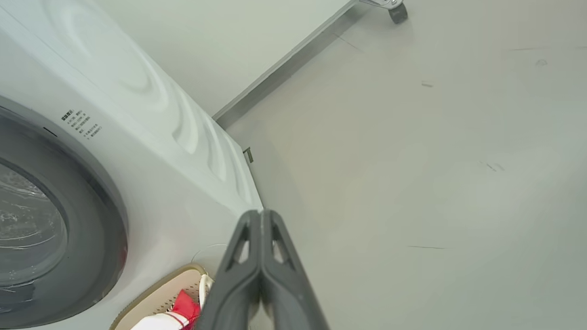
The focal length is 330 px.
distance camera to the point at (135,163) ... 19.9 in
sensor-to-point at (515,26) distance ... 29.7 in
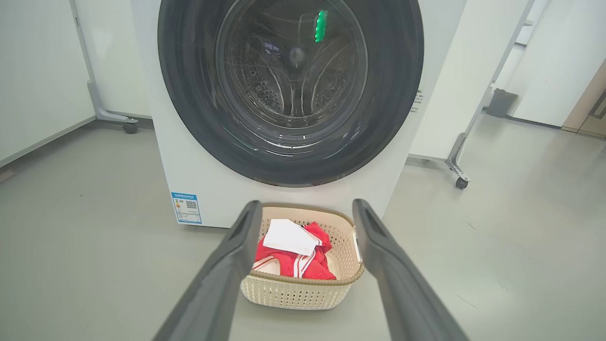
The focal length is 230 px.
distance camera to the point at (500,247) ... 31.7 in
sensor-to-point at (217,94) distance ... 19.4 in
